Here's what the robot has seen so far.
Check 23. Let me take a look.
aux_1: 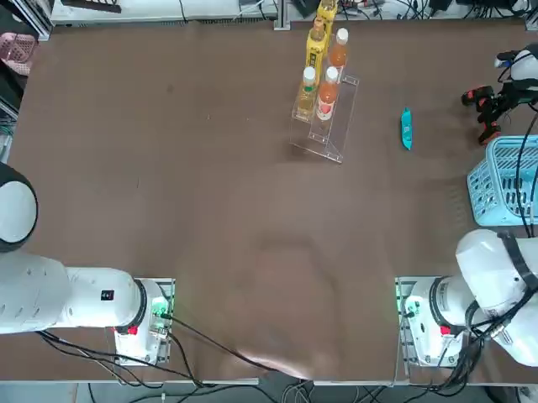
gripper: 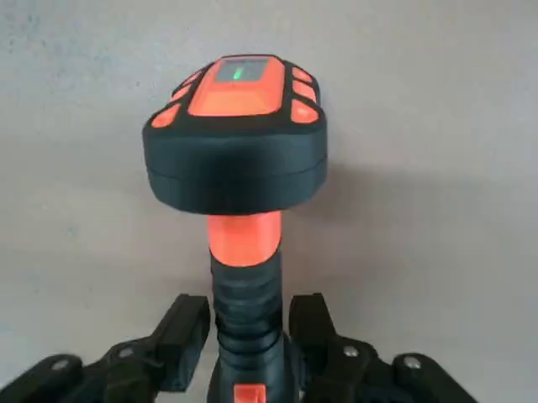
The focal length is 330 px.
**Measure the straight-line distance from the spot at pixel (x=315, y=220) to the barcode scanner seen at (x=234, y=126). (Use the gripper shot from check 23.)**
11.0 cm

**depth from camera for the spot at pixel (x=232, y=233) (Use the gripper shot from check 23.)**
12.1 cm

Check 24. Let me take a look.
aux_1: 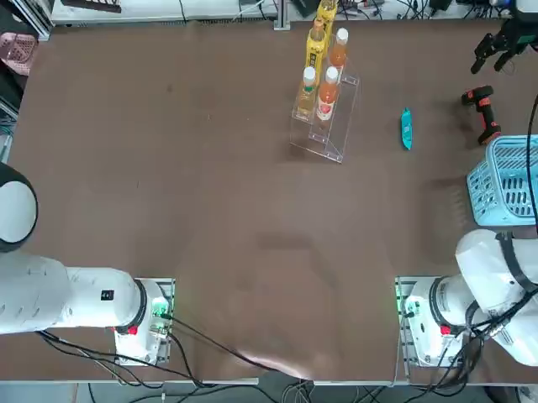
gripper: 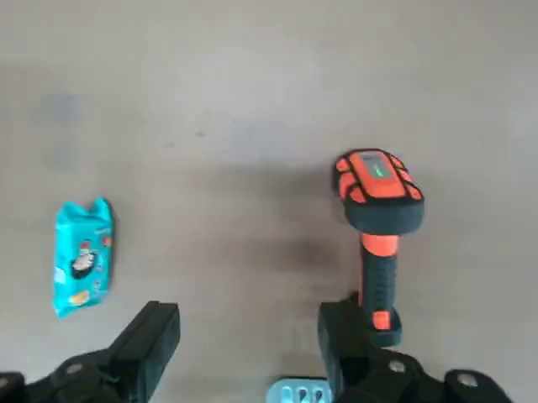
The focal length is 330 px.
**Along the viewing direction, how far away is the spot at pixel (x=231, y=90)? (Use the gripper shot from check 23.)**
11.8 cm

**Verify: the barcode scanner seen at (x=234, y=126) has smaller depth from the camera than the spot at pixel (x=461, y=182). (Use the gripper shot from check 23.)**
yep

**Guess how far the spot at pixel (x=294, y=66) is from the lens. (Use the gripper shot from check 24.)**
33.4 cm

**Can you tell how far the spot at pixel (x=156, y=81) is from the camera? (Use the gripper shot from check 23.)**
18.6 cm

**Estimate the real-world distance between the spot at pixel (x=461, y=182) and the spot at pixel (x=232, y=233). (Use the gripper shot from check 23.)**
14.9 cm

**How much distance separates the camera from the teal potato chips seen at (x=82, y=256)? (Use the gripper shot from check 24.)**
34.2 cm

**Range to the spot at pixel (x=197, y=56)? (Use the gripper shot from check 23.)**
18.2 cm

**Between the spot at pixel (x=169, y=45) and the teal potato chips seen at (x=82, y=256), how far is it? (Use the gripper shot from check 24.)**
24.0 cm

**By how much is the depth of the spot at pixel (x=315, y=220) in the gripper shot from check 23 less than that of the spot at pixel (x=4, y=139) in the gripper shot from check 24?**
15.7 cm

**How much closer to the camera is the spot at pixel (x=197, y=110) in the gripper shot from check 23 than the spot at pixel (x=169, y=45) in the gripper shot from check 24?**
22.0 cm

